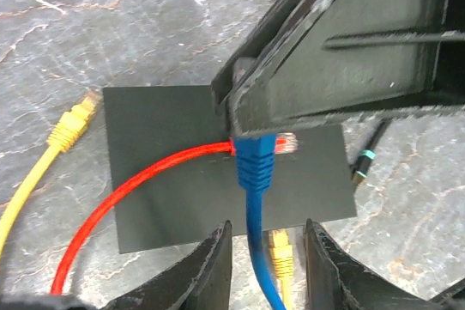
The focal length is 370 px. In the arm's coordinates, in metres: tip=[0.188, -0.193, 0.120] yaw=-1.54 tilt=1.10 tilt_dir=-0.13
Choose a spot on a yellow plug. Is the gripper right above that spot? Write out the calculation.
Yellow plug: pixel (72, 125)
Going straight down, the gripper lands at: (220, 242)
Gap right in the picture: about -0.094 m
Gap up in the picture: about 0.067 m
Picture right, in the arm's axes = (cos(yaw), sin(yaw)) = (cos(-1.54), sin(-1.54)) = (0.031, -1.000)
Picture up, in the arm's axes = (-sin(yaw), cos(yaw)) = (1.000, 0.031)
Move = gap right * picture right + gap up * picture up = -0.094 * (0.031, -1.000) + 0.067 * (1.000, 0.031) = (0.064, 0.096) m
Target = tip + move = (0.188, -0.193) + (0.064, 0.096) = (0.252, -0.097) m
Distance to move = sqrt(0.064^2 + 0.096^2) = 0.115 m
Lined up (within 0.02 m)? 0.115 >= 0.02, so no
